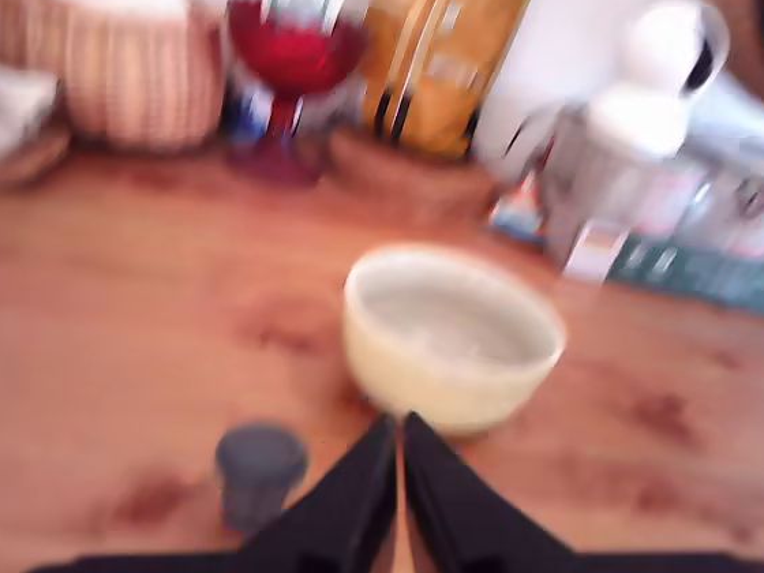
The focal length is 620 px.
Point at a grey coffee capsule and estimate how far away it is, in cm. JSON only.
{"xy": [261, 472], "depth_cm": 22.2}
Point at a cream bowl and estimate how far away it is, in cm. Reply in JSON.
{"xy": [450, 336], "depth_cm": 38.7}
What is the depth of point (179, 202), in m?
0.492
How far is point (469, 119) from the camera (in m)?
0.630
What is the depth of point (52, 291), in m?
0.357
